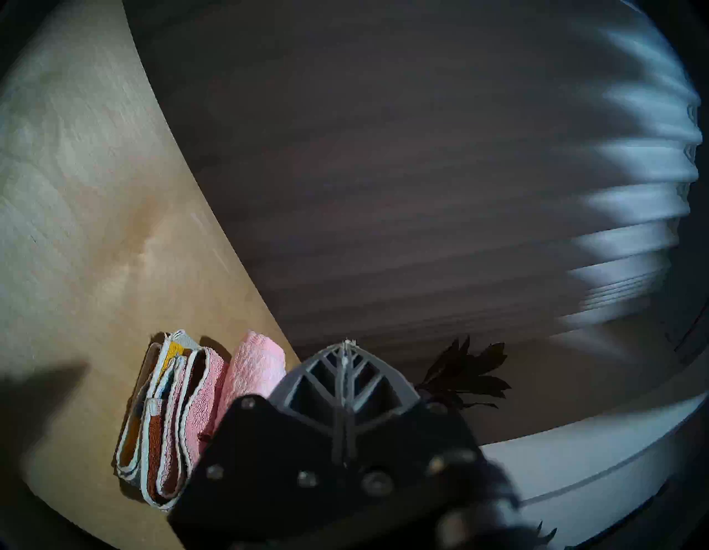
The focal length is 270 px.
**What's the depth of pixel <572, 214> in this frame, in centimetres? Use a full sentence.**
The camera is separated from pixel <572, 214> by 103.9cm.

**What's the depth of pixel <420, 278> in this frame, in centimetres? Use a full sentence.**
The camera is separated from pixel <420, 278> by 119.8cm.

**What's the depth of pixel <186, 219> in this frame, in centimetres? Use a full sentence.**
The camera is separated from pixel <186, 219> by 33.5cm.

